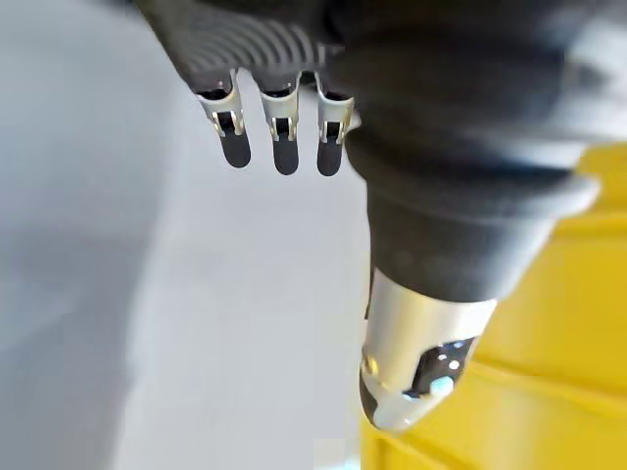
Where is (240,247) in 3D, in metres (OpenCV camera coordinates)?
(-0.171, 0.009, 0.627)

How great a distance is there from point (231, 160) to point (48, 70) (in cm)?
52.5

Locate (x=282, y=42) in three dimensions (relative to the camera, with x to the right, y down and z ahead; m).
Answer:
(-0.009, -0.045, 0.066)

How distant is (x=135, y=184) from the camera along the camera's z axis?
1.733 feet

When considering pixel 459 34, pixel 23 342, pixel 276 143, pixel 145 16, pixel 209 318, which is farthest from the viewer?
pixel 209 318

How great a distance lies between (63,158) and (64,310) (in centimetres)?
24.3

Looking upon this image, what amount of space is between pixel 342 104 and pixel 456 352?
0.336 ft

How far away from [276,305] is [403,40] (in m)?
0.66

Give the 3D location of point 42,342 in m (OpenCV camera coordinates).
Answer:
(-0.427, 0.152, 0.452)

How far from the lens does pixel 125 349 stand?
1.685 feet

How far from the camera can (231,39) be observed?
0.07 metres

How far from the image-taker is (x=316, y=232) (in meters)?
0.74

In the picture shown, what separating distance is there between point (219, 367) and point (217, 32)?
0.63 m

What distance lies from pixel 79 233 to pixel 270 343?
1.339ft

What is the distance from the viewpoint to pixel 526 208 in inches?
1.96

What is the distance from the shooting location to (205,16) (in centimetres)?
6.6

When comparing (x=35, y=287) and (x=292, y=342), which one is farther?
(x=292, y=342)

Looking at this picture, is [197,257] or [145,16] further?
[197,257]

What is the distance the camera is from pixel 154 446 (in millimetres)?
533

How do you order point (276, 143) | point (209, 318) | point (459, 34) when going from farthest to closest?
point (209, 318) → point (276, 143) → point (459, 34)

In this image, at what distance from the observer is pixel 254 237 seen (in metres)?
0.64

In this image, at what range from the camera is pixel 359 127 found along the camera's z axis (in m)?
0.06
